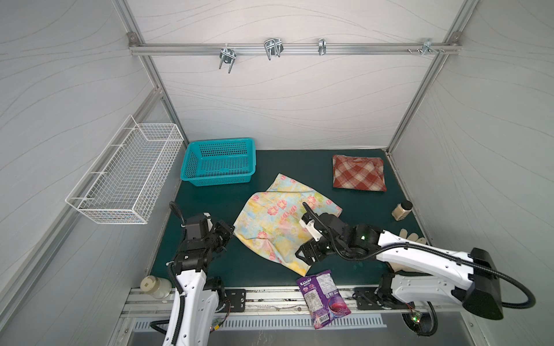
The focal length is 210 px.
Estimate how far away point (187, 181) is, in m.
1.013
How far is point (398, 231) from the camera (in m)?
0.926
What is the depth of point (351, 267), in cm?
83.2
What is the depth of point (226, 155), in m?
1.195
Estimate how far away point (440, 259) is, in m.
0.456
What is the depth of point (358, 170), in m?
1.114
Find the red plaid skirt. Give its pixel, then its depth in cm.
(359, 172), 110.3 cm
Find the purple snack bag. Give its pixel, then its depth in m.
(325, 302), 0.725 m
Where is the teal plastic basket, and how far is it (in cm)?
(230, 161), 118.8 cm
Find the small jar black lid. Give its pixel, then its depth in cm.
(403, 209), 90.3 cm
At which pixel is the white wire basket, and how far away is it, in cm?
(126, 182), 70.1 cm
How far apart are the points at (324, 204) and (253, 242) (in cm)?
36.8
